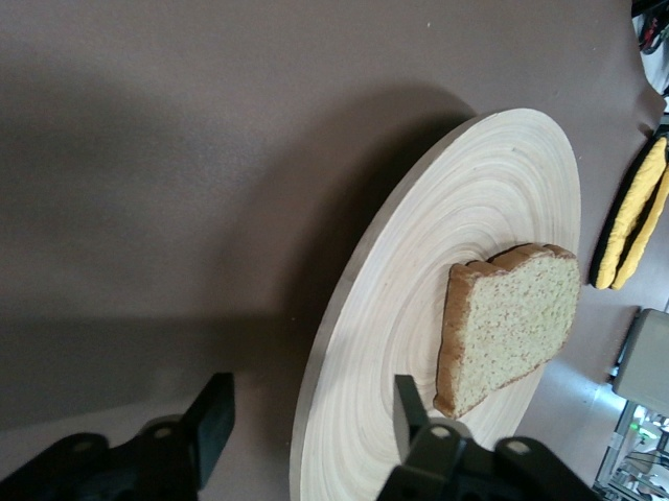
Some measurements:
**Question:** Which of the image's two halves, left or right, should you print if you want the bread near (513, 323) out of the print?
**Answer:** left

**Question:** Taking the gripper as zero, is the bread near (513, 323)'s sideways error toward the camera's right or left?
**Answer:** right

